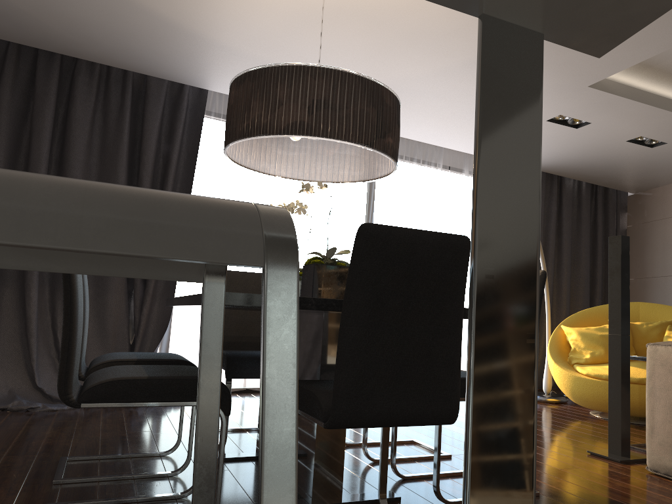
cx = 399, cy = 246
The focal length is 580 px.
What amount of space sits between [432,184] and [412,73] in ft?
7.54

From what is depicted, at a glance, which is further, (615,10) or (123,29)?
(123,29)

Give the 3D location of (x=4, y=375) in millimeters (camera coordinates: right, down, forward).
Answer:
(-2689, 877, 3933)

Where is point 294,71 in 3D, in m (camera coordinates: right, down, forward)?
(-0.43, -0.71, 2.35)

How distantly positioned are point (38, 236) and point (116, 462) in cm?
265

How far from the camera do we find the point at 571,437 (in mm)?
3818

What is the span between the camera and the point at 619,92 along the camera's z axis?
443cm

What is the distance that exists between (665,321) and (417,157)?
9.73ft

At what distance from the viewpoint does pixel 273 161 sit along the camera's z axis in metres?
2.74

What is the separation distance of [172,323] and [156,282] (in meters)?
0.40

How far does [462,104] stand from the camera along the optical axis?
4.75m

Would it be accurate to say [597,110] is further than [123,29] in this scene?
Yes

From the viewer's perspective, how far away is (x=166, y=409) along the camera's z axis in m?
4.08

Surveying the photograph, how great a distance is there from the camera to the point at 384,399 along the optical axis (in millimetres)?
1607

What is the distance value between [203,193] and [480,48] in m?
4.97

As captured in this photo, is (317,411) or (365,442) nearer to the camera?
(317,411)

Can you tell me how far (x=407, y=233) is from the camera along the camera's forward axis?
163 centimetres

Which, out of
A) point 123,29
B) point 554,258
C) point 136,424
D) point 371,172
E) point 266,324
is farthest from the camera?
point 554,258

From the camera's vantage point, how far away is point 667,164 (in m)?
6.13

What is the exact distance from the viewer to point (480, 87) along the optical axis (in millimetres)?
480

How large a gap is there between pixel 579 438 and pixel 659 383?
1.09 meters

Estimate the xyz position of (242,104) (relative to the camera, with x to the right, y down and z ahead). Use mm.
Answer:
(-660, -596, 2428)

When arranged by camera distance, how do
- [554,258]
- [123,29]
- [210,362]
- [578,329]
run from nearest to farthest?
[210,362], [123,29], [578,329], [554,258]
